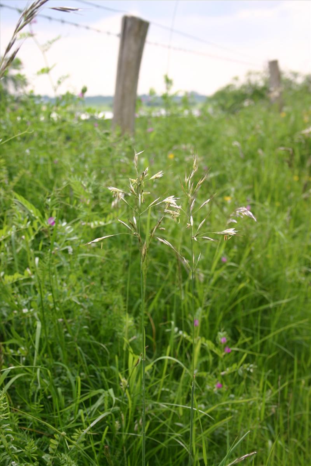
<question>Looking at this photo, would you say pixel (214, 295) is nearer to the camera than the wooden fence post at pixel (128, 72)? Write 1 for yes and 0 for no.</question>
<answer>1</answer>
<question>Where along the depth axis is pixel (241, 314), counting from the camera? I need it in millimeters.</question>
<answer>About 1972 millimeters</answer>
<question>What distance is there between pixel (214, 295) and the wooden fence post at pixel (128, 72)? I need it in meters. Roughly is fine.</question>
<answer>About 1.47 meters</answer>
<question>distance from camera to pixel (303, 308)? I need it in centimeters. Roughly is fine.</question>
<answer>About 206 centimeters</answer>
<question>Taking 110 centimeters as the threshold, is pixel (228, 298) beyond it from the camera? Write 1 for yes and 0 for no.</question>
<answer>1</answer>
